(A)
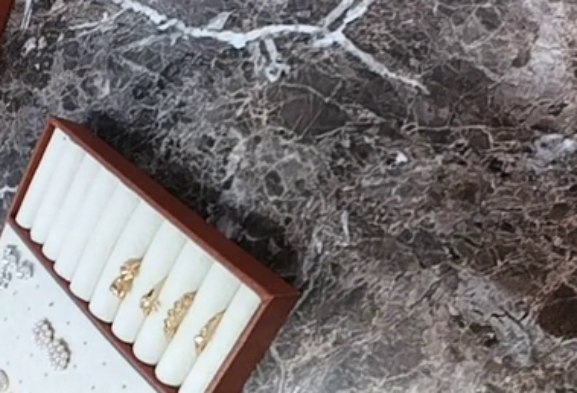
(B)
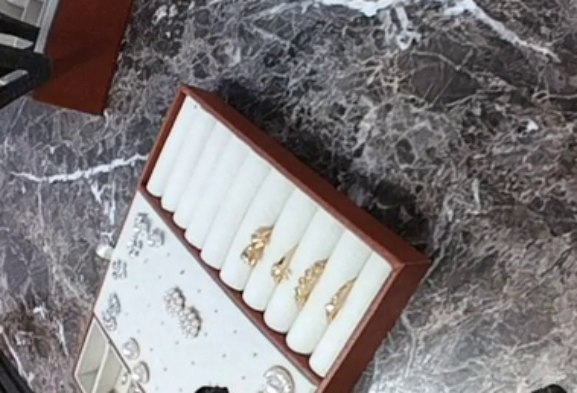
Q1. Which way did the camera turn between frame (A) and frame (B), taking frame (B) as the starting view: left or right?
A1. right

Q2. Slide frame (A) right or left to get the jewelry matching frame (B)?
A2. right

